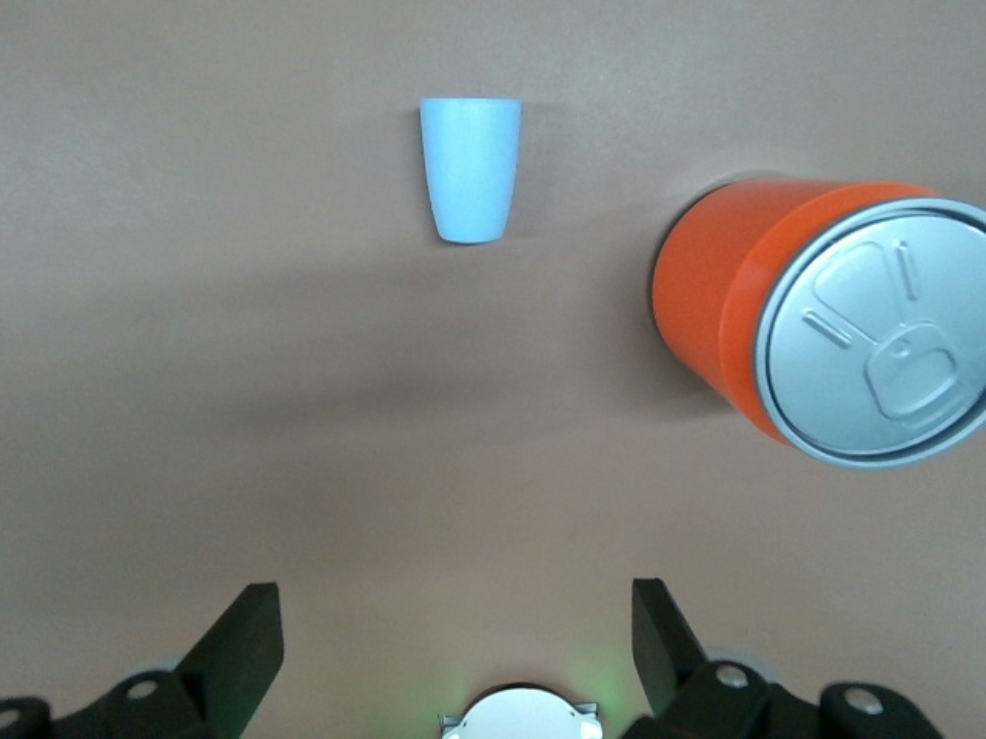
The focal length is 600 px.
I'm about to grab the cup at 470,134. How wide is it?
Around 70 mm, I'd say.
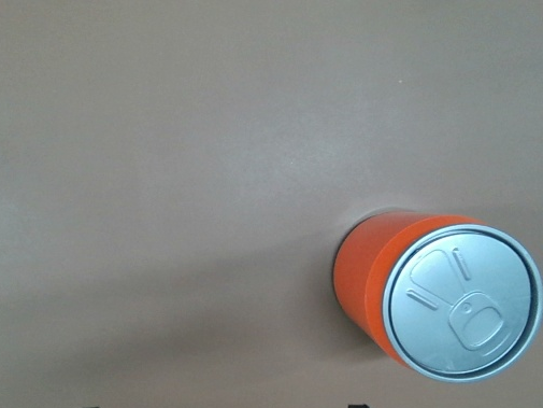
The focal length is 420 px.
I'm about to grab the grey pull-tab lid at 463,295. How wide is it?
Around 163 mm, I'd say.
